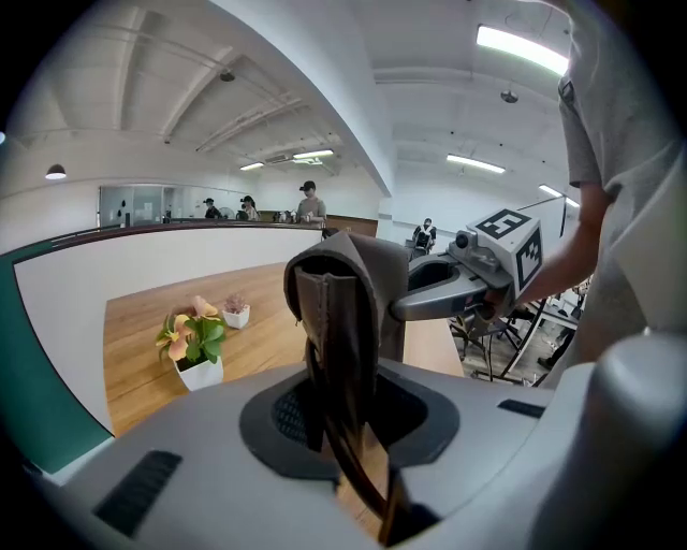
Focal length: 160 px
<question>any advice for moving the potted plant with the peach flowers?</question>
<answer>hold it by the white pot, not the petals</answer>
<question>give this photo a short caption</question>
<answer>grippers holding a dark leathery item over a desk</answer>
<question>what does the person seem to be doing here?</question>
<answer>they seem to be handling a dark, leathery item with a pair of hand-held grippers.</answer>
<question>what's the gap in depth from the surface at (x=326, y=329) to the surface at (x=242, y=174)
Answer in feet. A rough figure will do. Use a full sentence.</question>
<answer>The surface at (x=242, y=174) is farther from the camera than the surface at (x=326, y=329) by 18 feet.</answer>
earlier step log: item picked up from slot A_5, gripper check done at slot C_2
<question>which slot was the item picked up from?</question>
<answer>slot A_5</answer>
